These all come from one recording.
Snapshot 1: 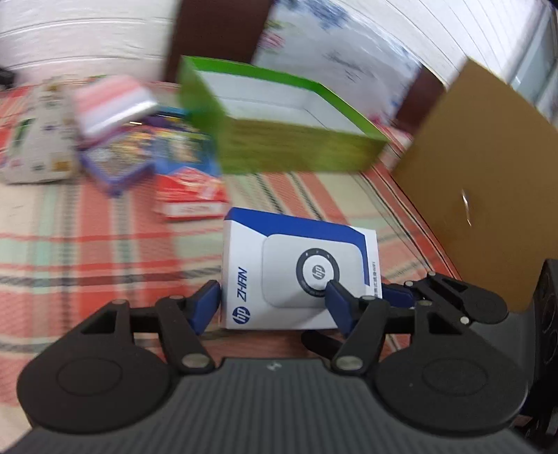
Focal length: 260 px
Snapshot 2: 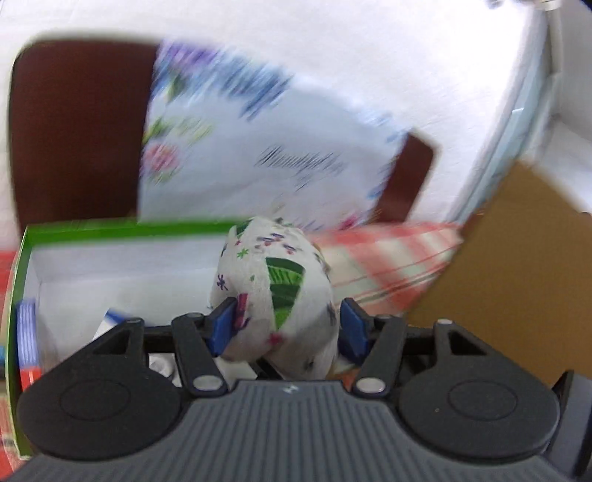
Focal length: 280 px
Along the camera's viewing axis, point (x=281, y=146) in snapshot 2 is 366 mm out.
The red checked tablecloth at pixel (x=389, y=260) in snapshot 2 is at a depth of 514 mm.
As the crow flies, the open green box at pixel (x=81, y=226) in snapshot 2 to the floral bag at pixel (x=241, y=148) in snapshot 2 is 211 mm.
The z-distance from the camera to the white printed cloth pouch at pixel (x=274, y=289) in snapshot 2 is 119 mm.
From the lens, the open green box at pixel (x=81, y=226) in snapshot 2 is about 215 mm away.
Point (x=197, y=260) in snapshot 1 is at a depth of 189 mm.
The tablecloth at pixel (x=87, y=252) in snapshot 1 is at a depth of 156 mm.
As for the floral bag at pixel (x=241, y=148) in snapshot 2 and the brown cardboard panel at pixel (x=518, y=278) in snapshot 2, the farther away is the floral bag.
